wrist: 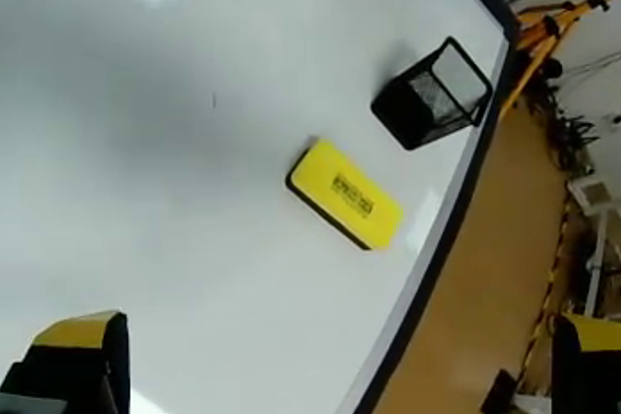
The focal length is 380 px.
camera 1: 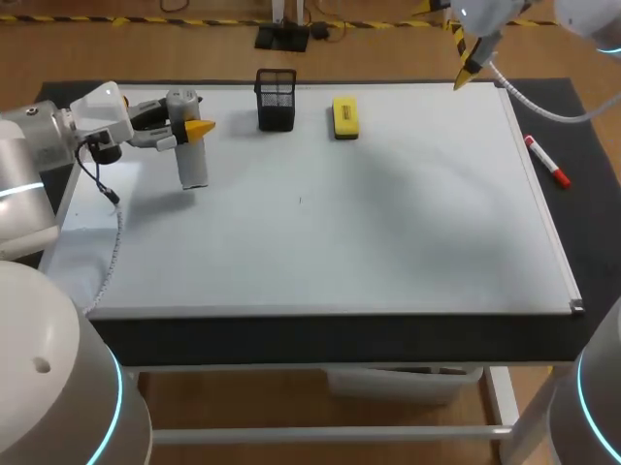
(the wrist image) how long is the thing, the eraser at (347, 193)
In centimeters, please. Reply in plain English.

My estimate is 11.6 centimeters.

